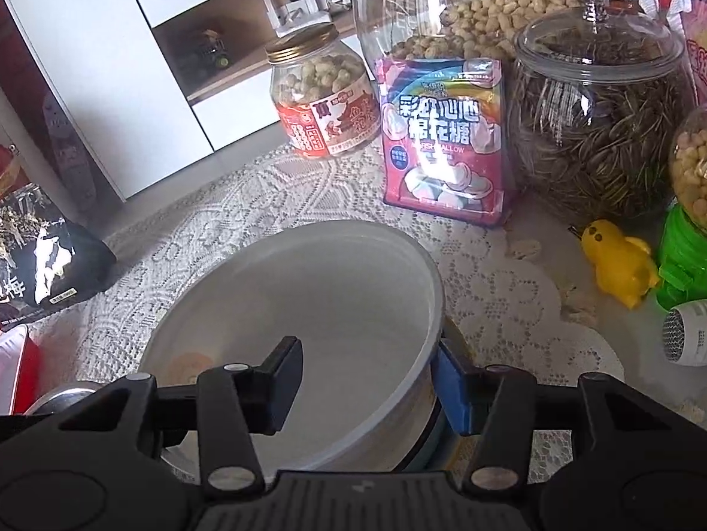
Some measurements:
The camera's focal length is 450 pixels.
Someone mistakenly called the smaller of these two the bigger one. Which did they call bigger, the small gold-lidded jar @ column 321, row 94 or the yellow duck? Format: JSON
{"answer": "the yellow duck"}
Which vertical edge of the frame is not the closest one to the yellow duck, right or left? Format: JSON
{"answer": "left"}
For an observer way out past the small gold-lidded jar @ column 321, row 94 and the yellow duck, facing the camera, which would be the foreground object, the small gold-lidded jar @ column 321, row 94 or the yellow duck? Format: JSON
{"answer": "the small gold-lidded jar"}
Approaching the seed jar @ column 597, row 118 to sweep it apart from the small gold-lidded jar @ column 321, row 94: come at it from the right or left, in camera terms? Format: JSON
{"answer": "left"}
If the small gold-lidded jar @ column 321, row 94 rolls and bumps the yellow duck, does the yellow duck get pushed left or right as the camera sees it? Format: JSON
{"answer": "right"}
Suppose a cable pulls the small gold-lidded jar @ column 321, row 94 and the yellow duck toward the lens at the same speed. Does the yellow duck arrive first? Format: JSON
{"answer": "yes"}
